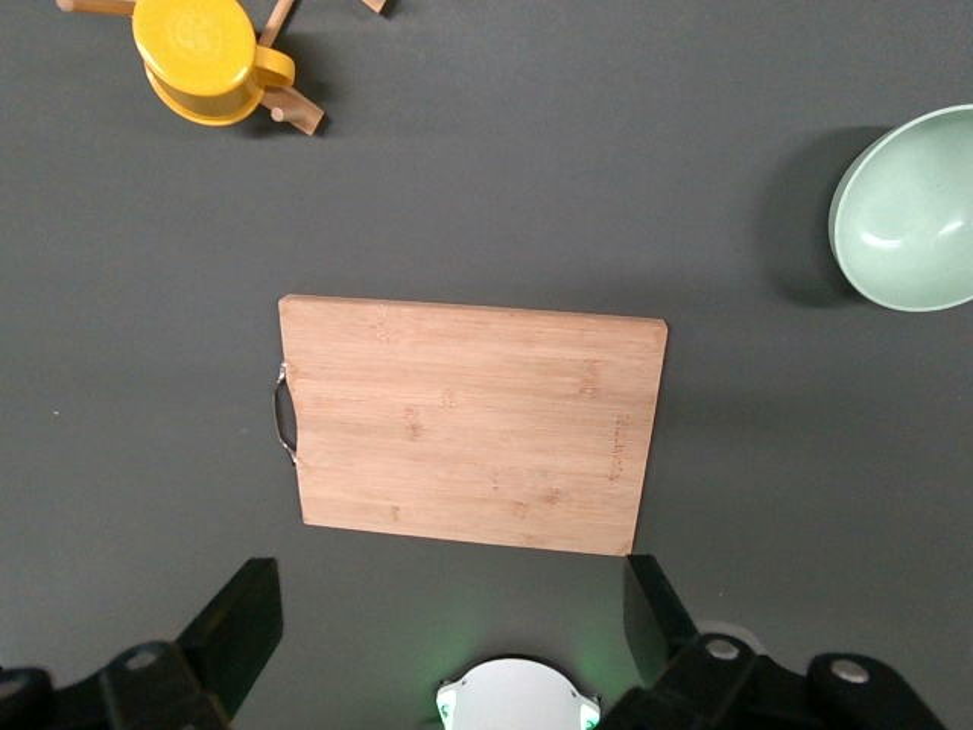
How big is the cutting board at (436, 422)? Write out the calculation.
True span ~ 32.7 cm
Edges: (295, 412), (651, 438)
Apparent span = sqrt((651 - 295)**2 + (438 - 412)**2) = 357 px
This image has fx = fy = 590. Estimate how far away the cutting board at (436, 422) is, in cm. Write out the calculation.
Distance from the camera = focal length * true span / apparent span = 590 * 32.7 / 357 = 54.0 cm
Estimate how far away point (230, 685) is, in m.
0.123
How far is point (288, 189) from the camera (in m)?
0.483
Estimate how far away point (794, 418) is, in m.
0.512
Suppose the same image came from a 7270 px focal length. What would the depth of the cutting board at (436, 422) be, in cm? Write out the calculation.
Distance from the camera = focal length * true span / apparent span = 7270 * 32.7 / 357 = 665.9 cm
